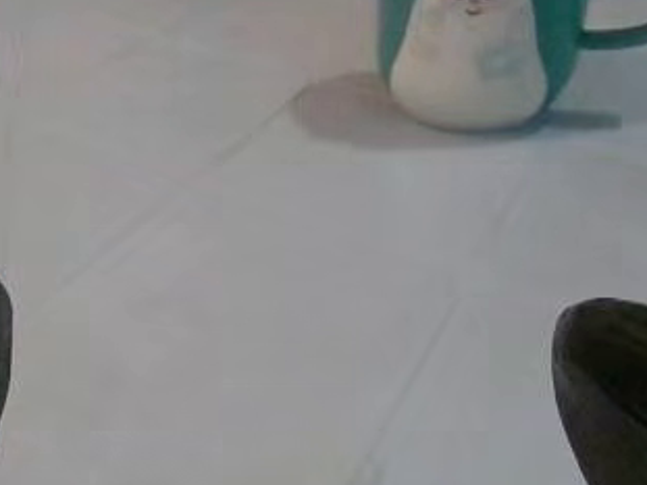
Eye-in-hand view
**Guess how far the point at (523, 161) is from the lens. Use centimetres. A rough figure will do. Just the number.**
32

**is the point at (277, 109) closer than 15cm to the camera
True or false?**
false

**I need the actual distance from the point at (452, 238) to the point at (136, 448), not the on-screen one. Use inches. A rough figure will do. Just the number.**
5

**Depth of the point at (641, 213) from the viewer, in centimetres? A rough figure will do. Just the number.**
29

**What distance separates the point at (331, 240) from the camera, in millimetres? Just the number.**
273

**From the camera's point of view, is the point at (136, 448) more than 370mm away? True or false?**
false

